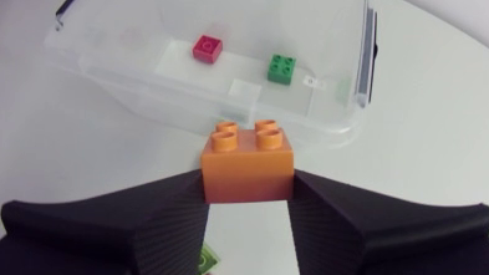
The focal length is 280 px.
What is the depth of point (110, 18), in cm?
28.5
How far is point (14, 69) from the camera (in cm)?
41.6
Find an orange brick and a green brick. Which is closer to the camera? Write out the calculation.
Orange brick: pixel (248, 156), depth ≈ 9.2 cm
Green brick: pixel (281, 64), depth ≈ 37.6 cm
Depths: 9.2 < 37.6
Closer: orange brick
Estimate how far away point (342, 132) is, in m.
0.166
